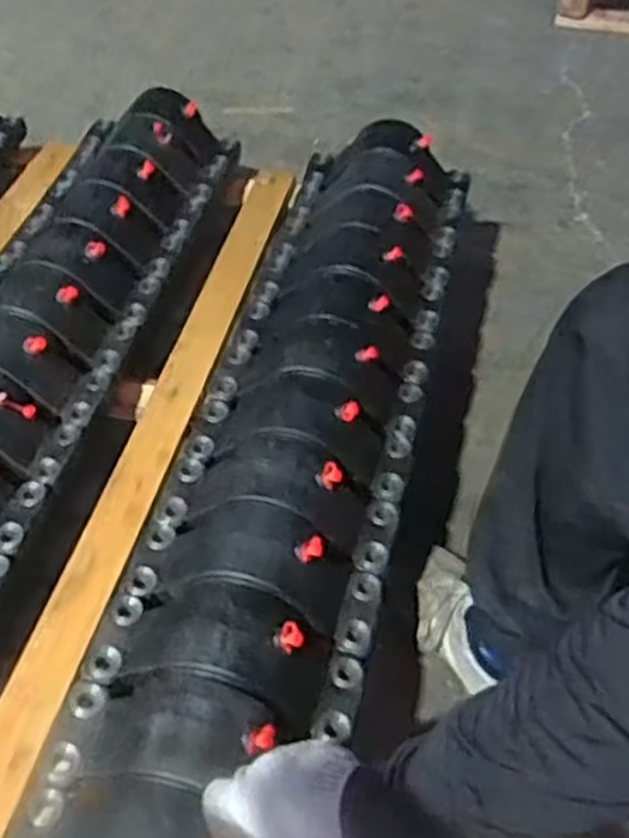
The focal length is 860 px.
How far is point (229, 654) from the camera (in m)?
0.702
